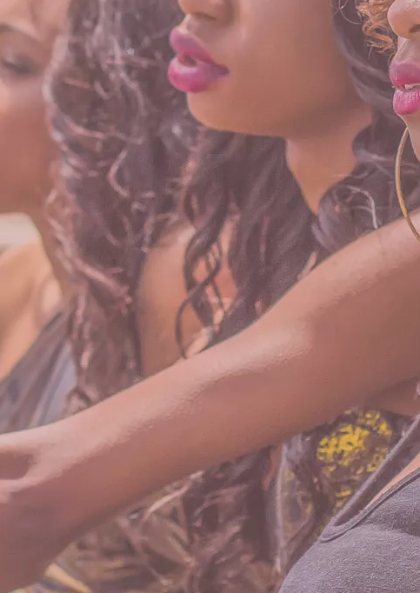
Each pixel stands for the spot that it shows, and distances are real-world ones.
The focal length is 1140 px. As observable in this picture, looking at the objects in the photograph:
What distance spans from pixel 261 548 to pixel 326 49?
958 millimetres

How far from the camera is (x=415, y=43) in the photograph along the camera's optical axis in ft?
6.82

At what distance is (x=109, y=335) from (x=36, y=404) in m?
0.20

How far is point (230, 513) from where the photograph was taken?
7.30 ft

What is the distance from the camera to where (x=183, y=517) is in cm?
223

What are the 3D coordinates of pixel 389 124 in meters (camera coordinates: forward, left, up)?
(2.13, -0.33, 0.32)

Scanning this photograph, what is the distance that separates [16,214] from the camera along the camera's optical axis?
2213 millimetres

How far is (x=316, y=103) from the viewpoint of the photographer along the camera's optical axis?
2.11 meters

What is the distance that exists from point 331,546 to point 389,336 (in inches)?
16.3

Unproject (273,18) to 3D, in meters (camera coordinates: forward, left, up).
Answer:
(2.08, -0.12, 0.51)

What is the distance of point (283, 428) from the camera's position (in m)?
2.17

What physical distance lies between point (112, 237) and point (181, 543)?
608 millimetres

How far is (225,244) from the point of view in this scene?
2175 millimetres

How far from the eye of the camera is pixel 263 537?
2.24 m

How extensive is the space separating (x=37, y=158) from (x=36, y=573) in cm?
80

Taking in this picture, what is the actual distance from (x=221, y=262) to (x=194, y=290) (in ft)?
0.25

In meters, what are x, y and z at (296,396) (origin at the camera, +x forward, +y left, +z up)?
(2.15, -0.16, -0.19)

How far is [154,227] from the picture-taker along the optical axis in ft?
7.16
